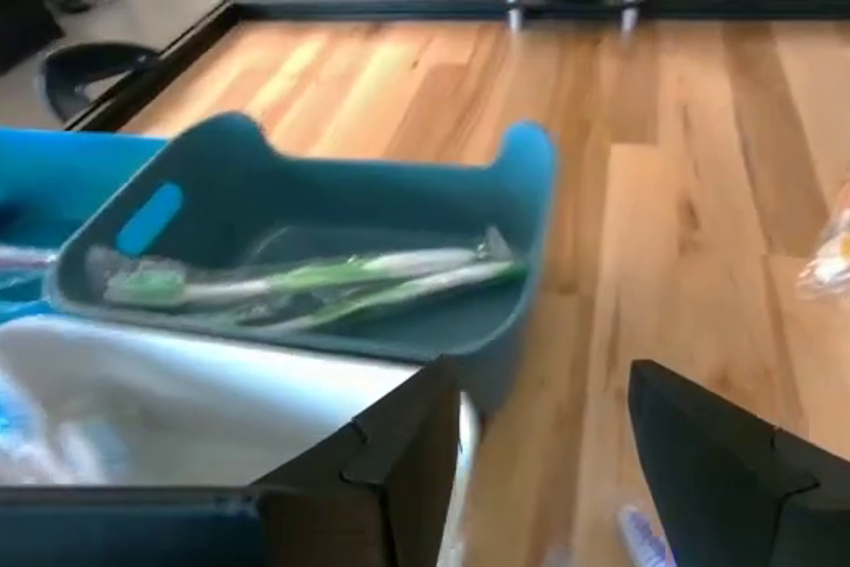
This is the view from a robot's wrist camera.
Along the direction of approach, how far does the white bin seen at <170, 401> lie ahead of the tips? Tell me briefly. It's 0.091 metres.
Along the direction of approach, how far does the grey-teal bin seen at <326, 280> lie ahead of the tips? Tell me briefly. It's 0.163 metres.
In image terms, is the white bin seen at <170, 401> left of the end effector? Return a boolean. true
I'm aiming for the grey-teal bin seen at <326, 280>: left or right from here? Tell me briefly. Easy: left.
